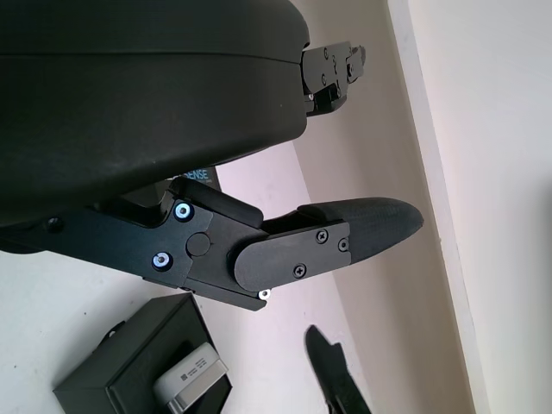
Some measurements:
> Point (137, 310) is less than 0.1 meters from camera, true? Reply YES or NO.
NO
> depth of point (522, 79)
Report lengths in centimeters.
~42.6 centimeters
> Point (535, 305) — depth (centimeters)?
~53.9 centimeters
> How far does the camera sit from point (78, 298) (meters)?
~0.168 meters
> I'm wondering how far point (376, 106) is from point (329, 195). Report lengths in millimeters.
~153 millimeters
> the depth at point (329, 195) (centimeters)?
~54.4 centimeters
